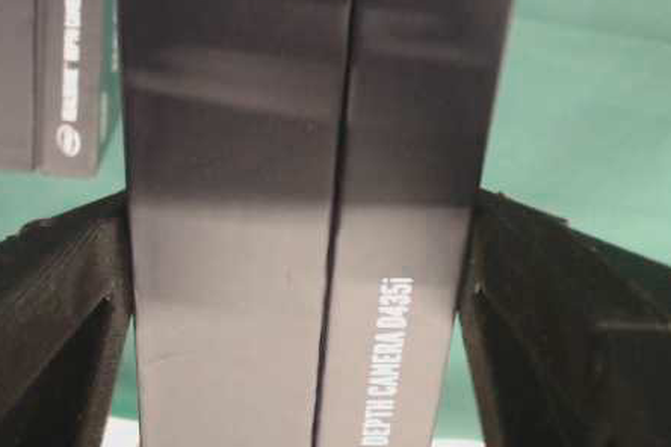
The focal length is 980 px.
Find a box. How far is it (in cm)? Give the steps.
Position in the image: (306, 109)
Edges: (126, 155), (484, 155)
Size in the image = 484 − 126 = 358 px
Actual size ≈ 4.7 cm
Distance from the camera = focal length × actual size / size in the image = 980 × 4.7 / 358 = 12.9 cm
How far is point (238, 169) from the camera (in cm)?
12.8
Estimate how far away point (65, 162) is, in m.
0.373
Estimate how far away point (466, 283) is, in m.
0.141
